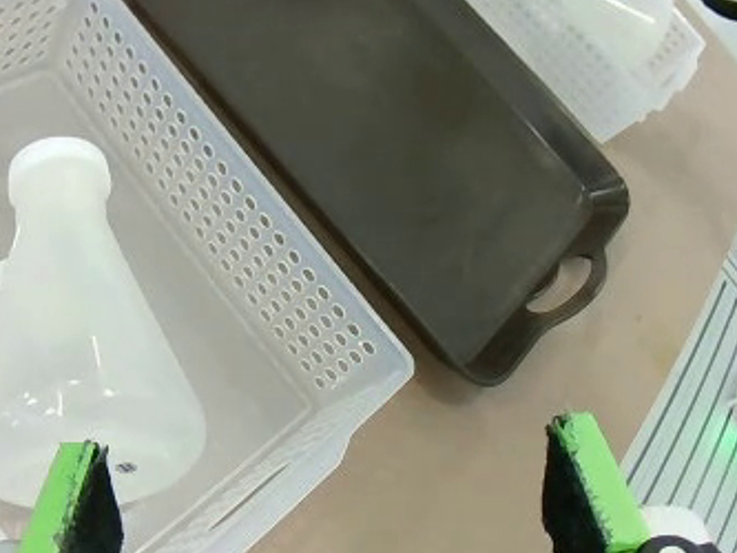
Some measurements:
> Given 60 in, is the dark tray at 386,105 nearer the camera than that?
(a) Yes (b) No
(a) Yes
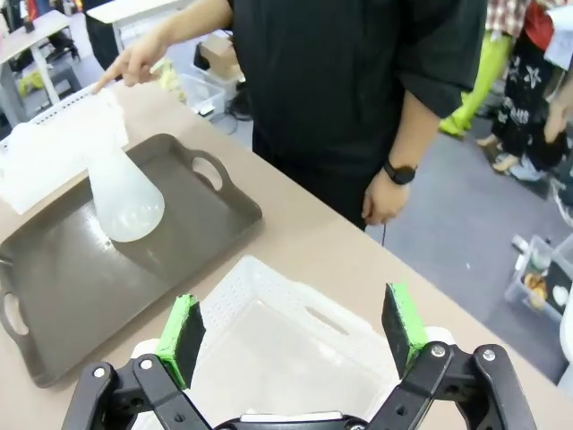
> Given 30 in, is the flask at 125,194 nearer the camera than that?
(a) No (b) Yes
(b) Yes
